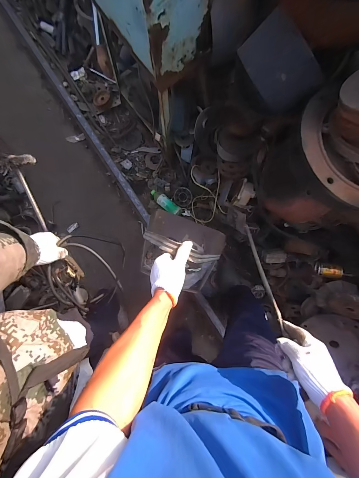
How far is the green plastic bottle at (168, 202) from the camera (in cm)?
132.8
